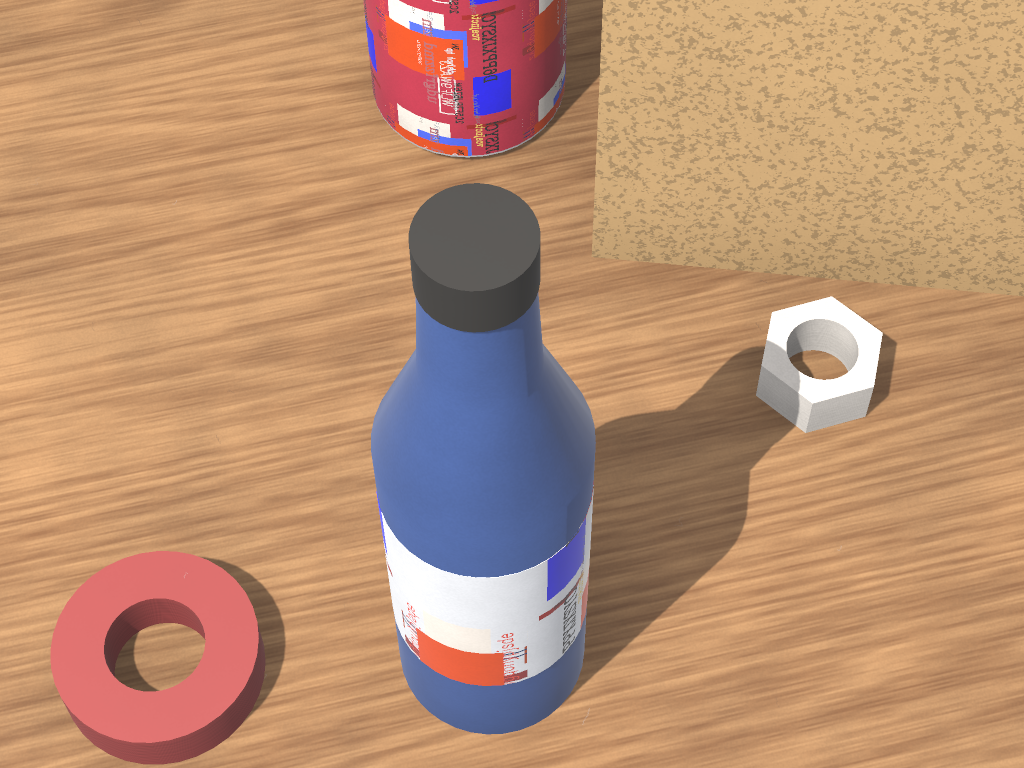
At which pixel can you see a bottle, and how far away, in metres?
(484, 475), 0.505 metres

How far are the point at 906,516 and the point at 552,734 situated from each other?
14.3 cm

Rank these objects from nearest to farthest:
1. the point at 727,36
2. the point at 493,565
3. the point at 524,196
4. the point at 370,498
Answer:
the point at 493,565, the point at 727,36, the point at 370,498, the point at 524,196

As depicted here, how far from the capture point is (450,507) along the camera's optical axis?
51.3 cm

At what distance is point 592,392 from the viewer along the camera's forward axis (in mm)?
702

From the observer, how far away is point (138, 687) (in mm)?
646

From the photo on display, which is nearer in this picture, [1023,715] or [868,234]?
[1023,715]

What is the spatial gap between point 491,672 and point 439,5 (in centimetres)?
23.1

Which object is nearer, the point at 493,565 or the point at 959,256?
the point at 493,565

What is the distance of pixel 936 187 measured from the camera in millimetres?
673

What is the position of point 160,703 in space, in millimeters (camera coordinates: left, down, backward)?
(109, 99, -623)

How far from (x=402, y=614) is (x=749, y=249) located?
206 millimetres

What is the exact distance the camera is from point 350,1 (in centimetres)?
79.6

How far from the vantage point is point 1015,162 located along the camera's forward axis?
65.7 cm

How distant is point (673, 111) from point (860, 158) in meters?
0.065

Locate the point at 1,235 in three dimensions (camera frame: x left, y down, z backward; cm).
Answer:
(18.8, -5.5, -73.9)

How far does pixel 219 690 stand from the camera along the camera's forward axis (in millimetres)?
625

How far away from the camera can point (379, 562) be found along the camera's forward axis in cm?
66.8
